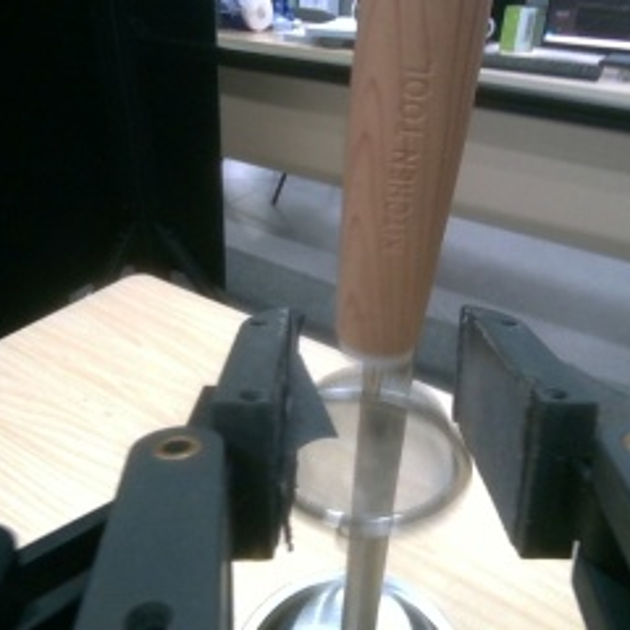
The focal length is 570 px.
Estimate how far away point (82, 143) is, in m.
1.329
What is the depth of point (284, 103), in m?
1.880
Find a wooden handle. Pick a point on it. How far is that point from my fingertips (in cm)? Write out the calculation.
Where the fingertips would meet: pixel (369, 347), depth: about 11.2 cm
Wooden handle: pixel (421, 40), depth: about 8.0 cm
Forward = object depth - fingertip depth = 8.0 - 11.2 = -3.2 cm
Right of the fingertips: about 0.5 cm
Down from the fingertips: about -4.5 cm
Straight-line distance = sqrt(forward^2 + right^2 + down^2) = sqrt((-3.2)^2 + 0.5^2 + (-4.5)^2) = 5.5 cm
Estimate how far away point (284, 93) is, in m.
1.861
